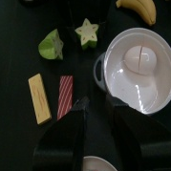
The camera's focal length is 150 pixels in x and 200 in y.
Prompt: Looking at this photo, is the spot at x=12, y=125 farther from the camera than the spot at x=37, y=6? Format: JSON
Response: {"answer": false}

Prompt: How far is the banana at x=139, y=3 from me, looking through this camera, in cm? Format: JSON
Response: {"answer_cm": 30.2}

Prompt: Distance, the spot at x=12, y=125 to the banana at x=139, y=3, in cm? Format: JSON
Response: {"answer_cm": 30.8}

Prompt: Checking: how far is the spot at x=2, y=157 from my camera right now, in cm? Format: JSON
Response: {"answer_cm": 26.4}

